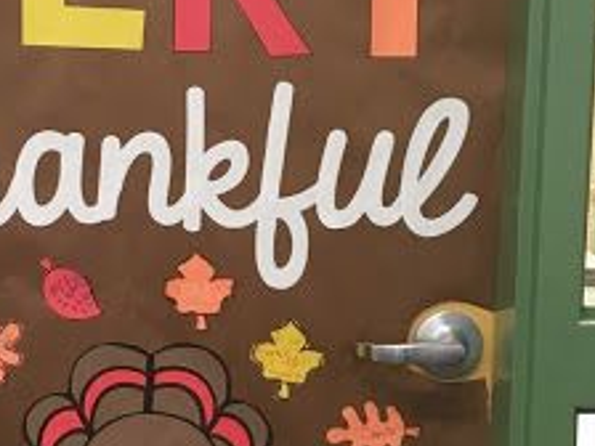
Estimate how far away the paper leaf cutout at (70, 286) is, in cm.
176.4
